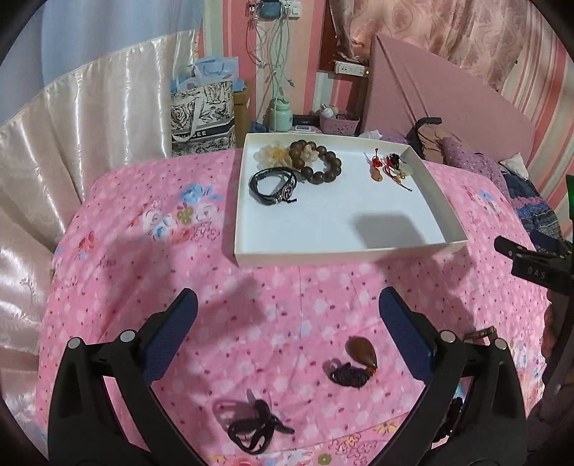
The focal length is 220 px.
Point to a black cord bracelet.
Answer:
(274, 186)

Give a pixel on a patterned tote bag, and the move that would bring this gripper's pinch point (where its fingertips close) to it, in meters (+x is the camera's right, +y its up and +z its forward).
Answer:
[202, 114], offset (-0.261, 0.389, 0.460)

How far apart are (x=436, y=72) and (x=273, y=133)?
1.10 meters

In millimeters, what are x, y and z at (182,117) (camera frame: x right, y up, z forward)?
(-322, 347, 572)

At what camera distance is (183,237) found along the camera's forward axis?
10.21 inches

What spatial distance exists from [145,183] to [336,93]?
1020 mm

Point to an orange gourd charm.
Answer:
(375, 172)

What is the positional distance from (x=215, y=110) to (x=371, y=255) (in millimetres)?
627

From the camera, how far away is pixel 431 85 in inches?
31.03

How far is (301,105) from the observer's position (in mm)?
1008

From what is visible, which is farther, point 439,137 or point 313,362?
point 439,137

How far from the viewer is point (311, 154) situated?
1.133ft

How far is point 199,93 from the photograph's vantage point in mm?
548

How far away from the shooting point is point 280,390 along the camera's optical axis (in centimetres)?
16.9

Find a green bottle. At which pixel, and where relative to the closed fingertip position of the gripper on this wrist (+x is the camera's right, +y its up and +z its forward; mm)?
(282,117), offset (-21, 564, 830)

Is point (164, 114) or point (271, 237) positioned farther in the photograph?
point (164, 114)

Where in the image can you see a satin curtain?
(72, 143)

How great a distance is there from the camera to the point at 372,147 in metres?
0.39

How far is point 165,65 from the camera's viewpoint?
0.35 m

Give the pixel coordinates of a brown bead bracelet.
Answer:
(318, 161)

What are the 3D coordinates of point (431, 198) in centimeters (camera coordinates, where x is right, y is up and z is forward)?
(25.6, 5.4, 33.0)

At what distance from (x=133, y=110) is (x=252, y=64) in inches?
26.87

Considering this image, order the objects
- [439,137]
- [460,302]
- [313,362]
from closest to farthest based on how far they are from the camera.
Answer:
1. [313,362]
2. [460,302]
3. [439,137]
